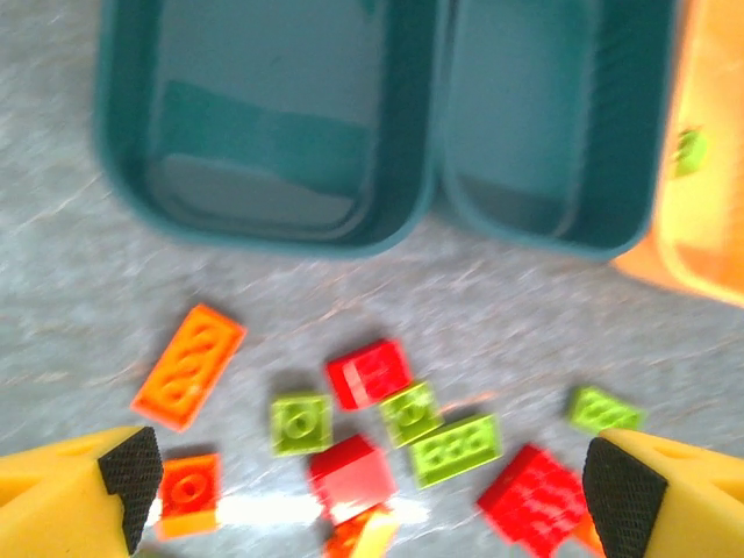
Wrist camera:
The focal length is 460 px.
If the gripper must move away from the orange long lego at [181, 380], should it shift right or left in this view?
Right.
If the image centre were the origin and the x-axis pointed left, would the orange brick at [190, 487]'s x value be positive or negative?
Positive.
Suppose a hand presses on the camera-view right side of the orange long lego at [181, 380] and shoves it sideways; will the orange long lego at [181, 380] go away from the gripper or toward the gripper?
Away from the gripper.
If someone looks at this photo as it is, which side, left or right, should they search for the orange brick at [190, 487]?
Left.
